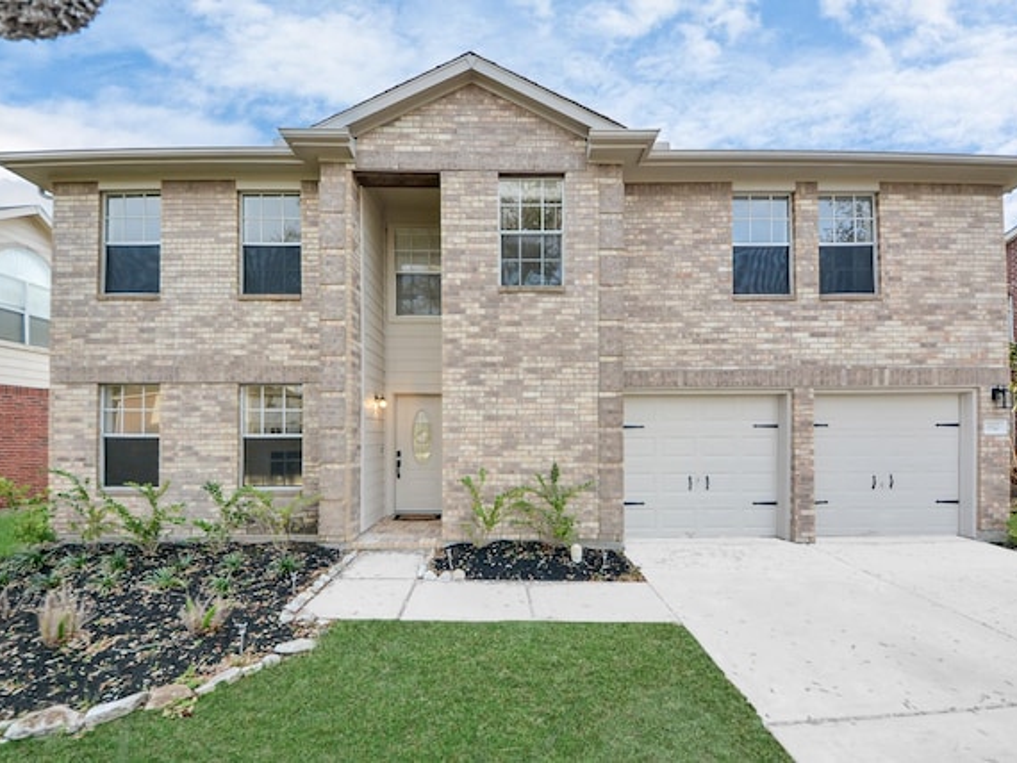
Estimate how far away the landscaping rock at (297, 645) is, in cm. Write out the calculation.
Opposite edges: (272, 651), (315, 642)
True size ≈ 36.1 cm
Apparent size = √((315 − 272)² + (651 − 642)²) = 44 px
Focal length ≈ 500 px
Distance from the camera = focal length × true size ÷ apparent size = 500 × 36.1 ÷ 44 = 410.2 cm
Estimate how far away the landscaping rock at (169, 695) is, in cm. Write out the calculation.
Opposite edges: (143, 707), (193, 692)
True size ≈ 35.5 cm
Apparent size = √((193 − 143)² + (707 − 692)²) = 52 px
Distance from the camera = focal length × true size ÷ apparent size = 500 × 35.5 ÷ 52 = 341.3 cm
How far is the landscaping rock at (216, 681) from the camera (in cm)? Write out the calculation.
Opposite edges: (195, 691), (243, 670)
True size ≈ 38.2 cm
Apparent size = √((243 − 195)² + (691 − 670)²) = 52 px
Distance from the camera = focal length × true size ÷ apparent size = 500 × 38.2 ÷ 52 = 367.3 cm
